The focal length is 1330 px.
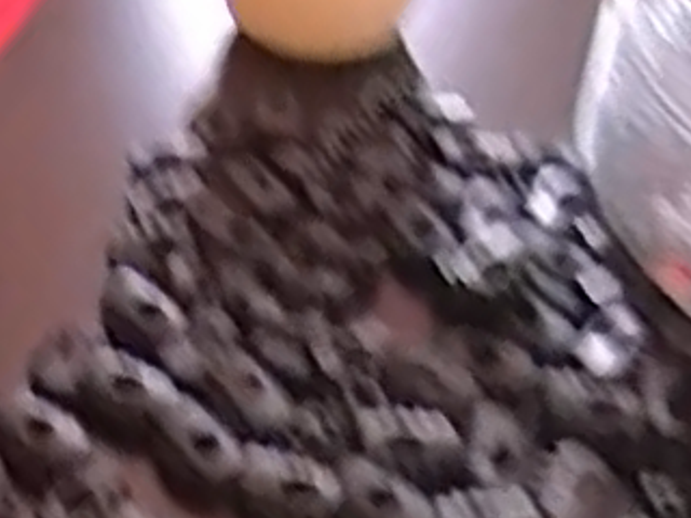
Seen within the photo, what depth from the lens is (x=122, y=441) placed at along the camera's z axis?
0.954 feet

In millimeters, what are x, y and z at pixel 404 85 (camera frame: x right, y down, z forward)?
(17, -51, 396)

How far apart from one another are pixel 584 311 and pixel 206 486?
0.106 metres

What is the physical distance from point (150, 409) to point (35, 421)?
0.026m

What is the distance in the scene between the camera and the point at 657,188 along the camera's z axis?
1.128 ft

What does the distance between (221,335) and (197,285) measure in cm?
1.8

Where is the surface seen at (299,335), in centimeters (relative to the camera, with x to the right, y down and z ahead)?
(-1.1, 1.8, 31.7)

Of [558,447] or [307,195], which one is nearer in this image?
[558,447]

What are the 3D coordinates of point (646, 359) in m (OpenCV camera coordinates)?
(0.071, 0.024, 0.321)

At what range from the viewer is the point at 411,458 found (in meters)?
0.295

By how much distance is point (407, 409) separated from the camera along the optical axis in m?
0.304

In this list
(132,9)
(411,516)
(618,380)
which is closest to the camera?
(411,516)

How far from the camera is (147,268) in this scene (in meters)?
0.332

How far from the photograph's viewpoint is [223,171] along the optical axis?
360 mm

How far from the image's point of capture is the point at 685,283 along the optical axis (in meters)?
0.329

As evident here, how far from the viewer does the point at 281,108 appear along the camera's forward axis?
38.6 centimetres

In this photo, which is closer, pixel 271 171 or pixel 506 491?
pixel 506 491

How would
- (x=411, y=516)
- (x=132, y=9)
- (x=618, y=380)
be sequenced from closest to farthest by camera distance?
1. (x=411, y=516)
2. (x=618, y=380)
3. (x=132, y=9)

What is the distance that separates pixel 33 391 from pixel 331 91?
0.142m

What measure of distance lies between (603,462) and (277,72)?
166 millimetres

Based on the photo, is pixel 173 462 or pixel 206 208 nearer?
pixel 173 462

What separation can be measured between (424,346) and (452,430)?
0.089 feet

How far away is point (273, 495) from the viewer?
11.19 inches
